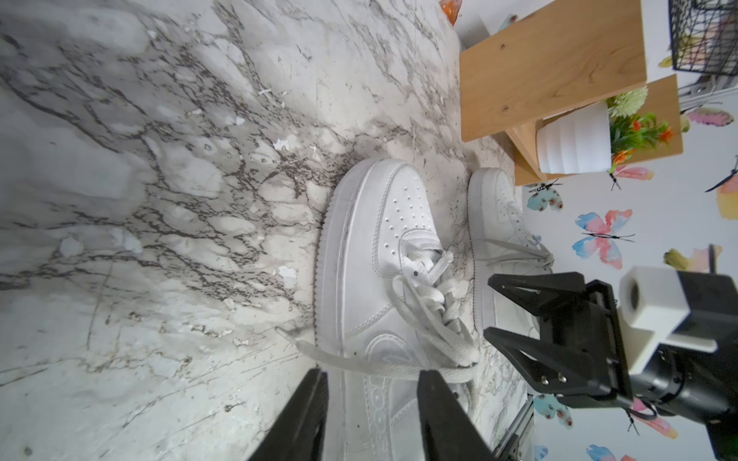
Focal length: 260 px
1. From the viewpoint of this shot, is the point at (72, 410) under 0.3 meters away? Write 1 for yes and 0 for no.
1
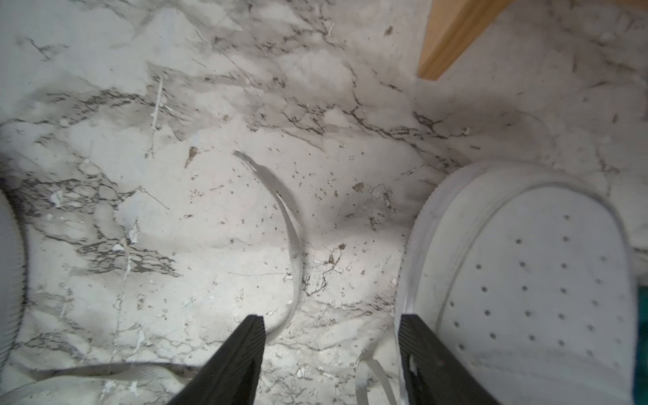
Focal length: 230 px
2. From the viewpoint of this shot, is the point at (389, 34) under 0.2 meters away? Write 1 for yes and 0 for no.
1
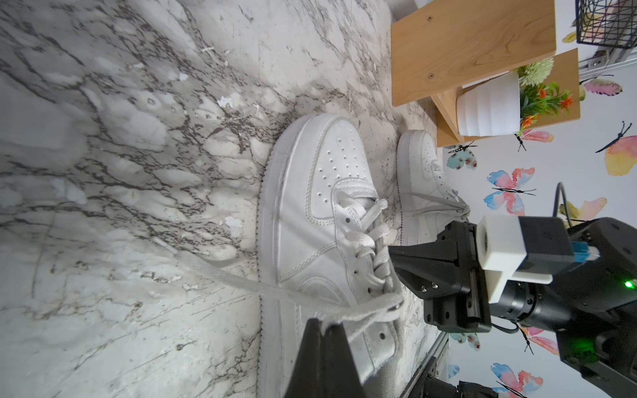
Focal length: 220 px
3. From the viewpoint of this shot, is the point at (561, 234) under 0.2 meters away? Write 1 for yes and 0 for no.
1
